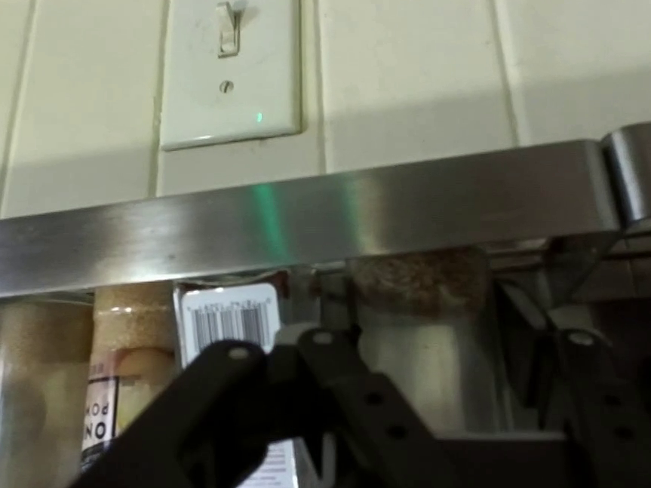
Relative to the camera, is pixel (247,333) farther off than pixel (59,160)? (yes/no) -> No.
Which is further off, pixel (89,3) or pixel (18,348)? -> pixel (89,3)
Pixel (614,29) closer than pixel (514,302)? (yes/no) -> No.
How far back from the lens is pixel (62,160)? Use inches. -> 10.8
